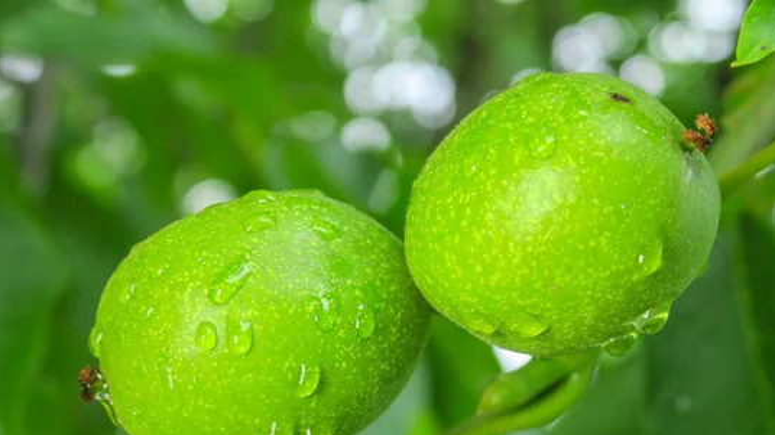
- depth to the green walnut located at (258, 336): 21.3 centimetres
